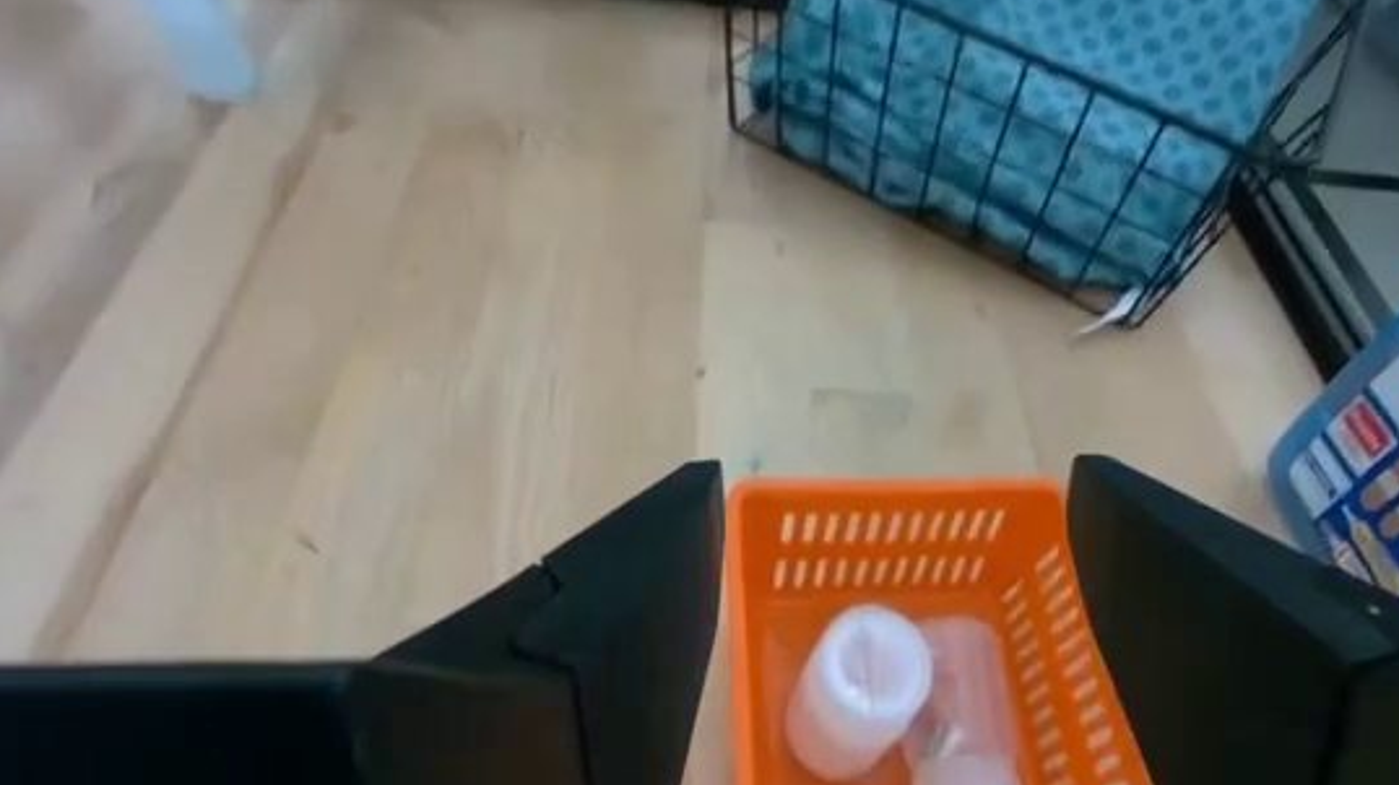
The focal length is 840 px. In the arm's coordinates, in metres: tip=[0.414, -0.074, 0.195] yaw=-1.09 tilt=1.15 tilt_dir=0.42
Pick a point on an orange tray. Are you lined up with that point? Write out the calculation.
Orange tray: pixel (932, 549)
Spot straight below the gripper: below the image
Gap right in the image ~ 0.051 m
Gap up in the image ~ 0.089 m
Image right, in the arm's axes = (cos(yaw), sin(yaw)) = (cos(-1.09), sin(-1.09)) = (0.462, -0.887)
Image up, in the arm's axes = (-sin(yaw), cos(yaw)) = (0.887, 0.462)
Move = gap right * image right + gap up * image up = 0.051 * (0.462, -0.887) + 0.089 * (0.887, 0.462) = (0.103, -0.004) m
Goal = tip + move = (0.414, -0.074) + (0.103, -0.004) = (0.517, -0.078) m
Distance to move = sqrt(0.103**2 + (-0.004)**2) = 0.103 m
Lined up (within 0.02 m)? 0.103 >= 0.02, so no
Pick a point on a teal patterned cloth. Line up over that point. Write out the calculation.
Teal patterned cloth: pixel (1148, 14)
Spot straight below the gripper: below the image
Gap right in the image ~ 0.174 m
Gap up in the image ~ 0.367 m
Image right, in the arm's axes = (cos(yaw), sin(yaw)) = (cos(-1.09), sin(-1.09)) = (0.462, -0.887)
Image up, in the arm's axes = (-sin(yaw), cos(yaw)) = (0.887, 0.462)
Move = gap right * image right + gap up * image up = 0.174 * (0.462, -0.887) + 0.367 * (0.887, 0.462) = (0.406, 0.015) m
Goal = tip + move = (0.414, -0.074) + (0.406, 0.015) = (0.820, -0.059) m
Distance to move = sqrt(0.406**2 + 0.015**2) = 0.406 m
Lined up before moving (within 0.02 m)? 0.406 >= 0.02, so no
